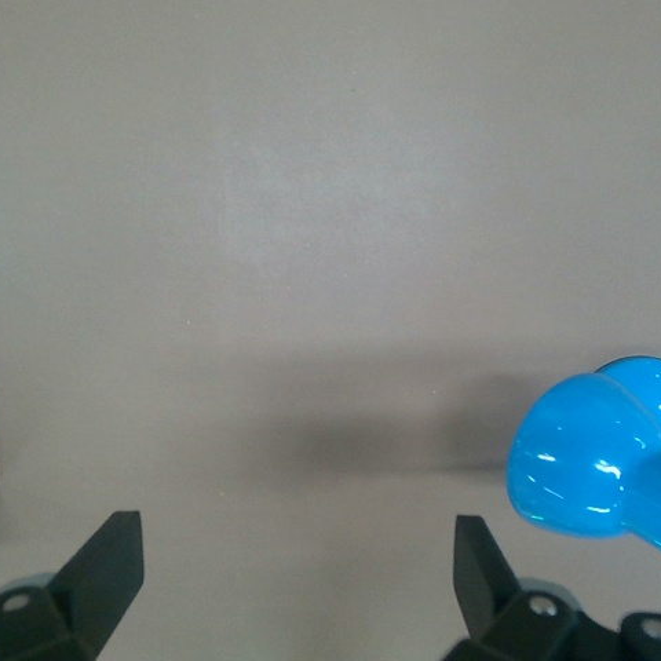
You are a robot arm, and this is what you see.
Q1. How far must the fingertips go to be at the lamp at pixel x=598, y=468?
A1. 23.7 cm.

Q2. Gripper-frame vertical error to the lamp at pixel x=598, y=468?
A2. Down 4.3 cm.

